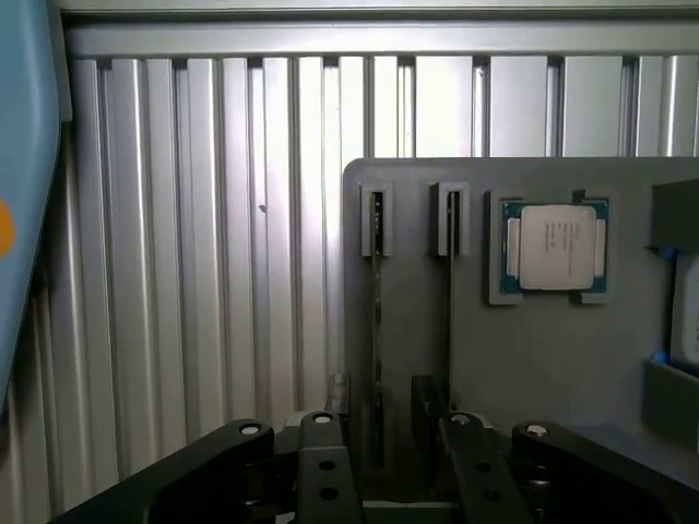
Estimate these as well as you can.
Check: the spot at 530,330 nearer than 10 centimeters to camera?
No
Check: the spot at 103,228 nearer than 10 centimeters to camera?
No
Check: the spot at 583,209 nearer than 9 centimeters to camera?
No
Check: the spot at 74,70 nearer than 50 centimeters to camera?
Yes
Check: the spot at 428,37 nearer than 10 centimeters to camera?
No
